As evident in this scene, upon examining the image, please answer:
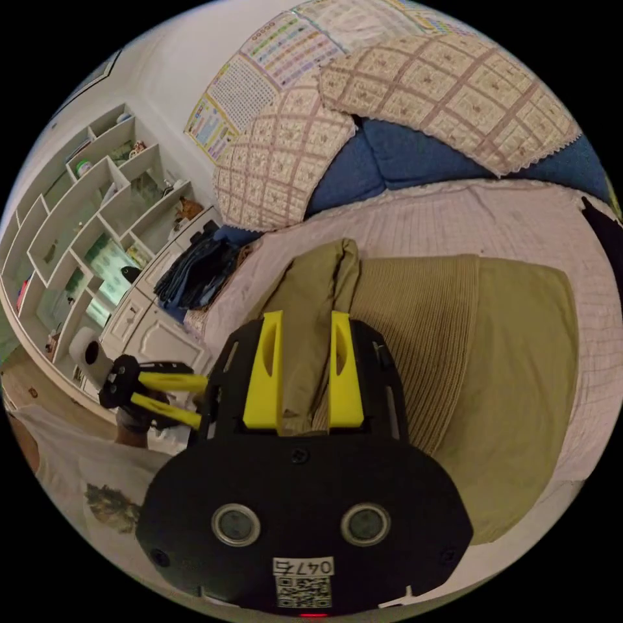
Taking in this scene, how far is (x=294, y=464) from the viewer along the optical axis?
1.66 inches

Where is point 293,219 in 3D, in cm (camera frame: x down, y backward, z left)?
(-46.1, -80.5, 9.2)

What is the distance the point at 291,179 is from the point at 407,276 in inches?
27.44

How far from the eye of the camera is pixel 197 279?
806 mm

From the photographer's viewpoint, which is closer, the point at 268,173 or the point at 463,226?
the point at 463,226

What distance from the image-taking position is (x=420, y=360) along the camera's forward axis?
0.198m

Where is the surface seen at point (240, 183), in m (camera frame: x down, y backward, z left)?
(-0.767, -0.848, 0.420)

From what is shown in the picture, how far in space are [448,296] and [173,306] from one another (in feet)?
3.295

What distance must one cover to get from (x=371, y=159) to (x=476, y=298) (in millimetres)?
651

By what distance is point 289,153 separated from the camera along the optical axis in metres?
0.598

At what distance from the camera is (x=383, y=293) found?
296mm

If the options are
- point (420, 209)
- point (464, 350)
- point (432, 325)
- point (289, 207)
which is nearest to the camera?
point (464, 350)

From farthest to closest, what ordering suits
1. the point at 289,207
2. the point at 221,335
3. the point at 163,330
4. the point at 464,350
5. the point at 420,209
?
the point at 163,330 > the point at 289,207 > the point at 221,335 > the point at 420,209 > the point at 464,350

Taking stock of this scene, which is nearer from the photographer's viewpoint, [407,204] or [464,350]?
[464,350]

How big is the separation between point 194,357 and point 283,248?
150.7cm

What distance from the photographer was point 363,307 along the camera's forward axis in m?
0.299

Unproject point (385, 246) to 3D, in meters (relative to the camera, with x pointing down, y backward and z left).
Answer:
(-0.157, -0.380, -0.166)

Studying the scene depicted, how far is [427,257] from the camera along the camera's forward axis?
0.281 metres

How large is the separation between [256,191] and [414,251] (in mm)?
872

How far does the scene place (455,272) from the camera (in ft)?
0.762

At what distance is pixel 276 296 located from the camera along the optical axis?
17.97 inches

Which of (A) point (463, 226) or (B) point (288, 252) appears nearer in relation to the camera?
(A) point (463, 226)

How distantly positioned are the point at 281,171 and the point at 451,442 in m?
0.990
